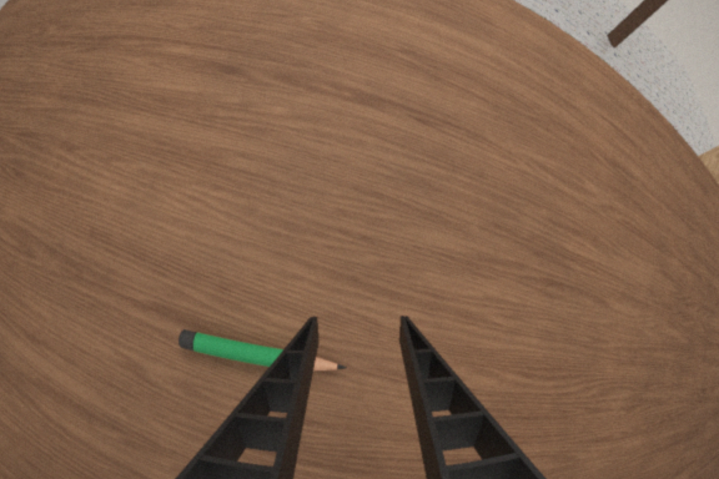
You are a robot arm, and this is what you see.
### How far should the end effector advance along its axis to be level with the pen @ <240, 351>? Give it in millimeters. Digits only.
16

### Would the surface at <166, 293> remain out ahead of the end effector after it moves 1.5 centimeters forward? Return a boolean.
True

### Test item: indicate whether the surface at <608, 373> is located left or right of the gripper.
right

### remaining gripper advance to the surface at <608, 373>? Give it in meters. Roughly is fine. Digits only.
0.05

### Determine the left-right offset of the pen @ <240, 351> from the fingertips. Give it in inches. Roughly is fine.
2 left

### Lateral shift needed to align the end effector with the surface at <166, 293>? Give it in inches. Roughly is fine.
4 left

